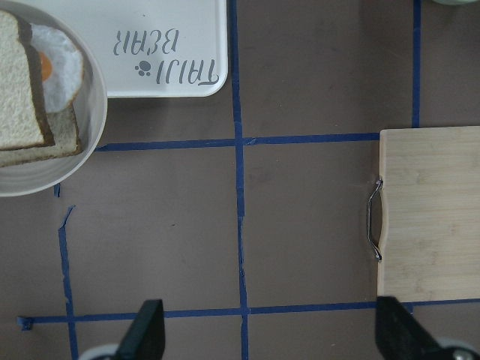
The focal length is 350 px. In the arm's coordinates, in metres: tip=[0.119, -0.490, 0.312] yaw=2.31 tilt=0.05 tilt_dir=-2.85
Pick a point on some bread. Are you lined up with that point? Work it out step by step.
Bread: pixel (24, 124)
Going straight down, the gripper lands at: (246, 207)
Gap right in the picture ≈ -0.192 m
Gap up in the picture ≈ 0.100 m
Picture right, in the arm's axes = (cos(yaw), sin(yaw)) = (cos(2.31), sin(2.31)) = (-0.674, 0.739)
Picture up, in the arm's axes = (-sin(yaw), cos(yaw)) = (-0.739, -0.674)
Move = gap right · picture right + gap up · picture up = -0.192 · (-0.674, 0.739) + 0.100 · (-0.739, -0.674) = (0.056, -0.209) m
Target = tip + move = (0.119, -0.490) + (0.056, -0.209) = (0.175, -0.699) m
Length of the move = √(0.056² + (-0.209)²) = 0.216 m
Lined up (within 0.02 m)? 0.216 ≥ 0.02, so no
